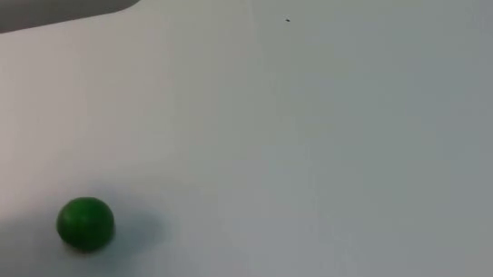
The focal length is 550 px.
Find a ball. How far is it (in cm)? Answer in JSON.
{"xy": [86, 224], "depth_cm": 44.8}
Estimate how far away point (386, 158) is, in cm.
51.4
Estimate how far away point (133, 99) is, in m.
0.60
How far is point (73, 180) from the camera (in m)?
0.53
